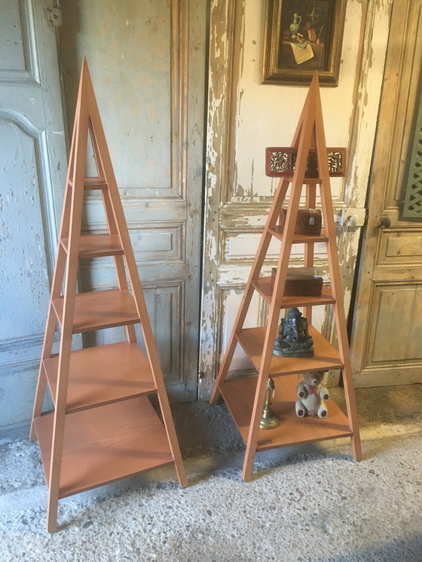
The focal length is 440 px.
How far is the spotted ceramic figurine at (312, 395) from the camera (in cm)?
215.8
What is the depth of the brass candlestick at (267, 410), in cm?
209.0
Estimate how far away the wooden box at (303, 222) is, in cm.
181.7
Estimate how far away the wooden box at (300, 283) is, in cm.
189.2
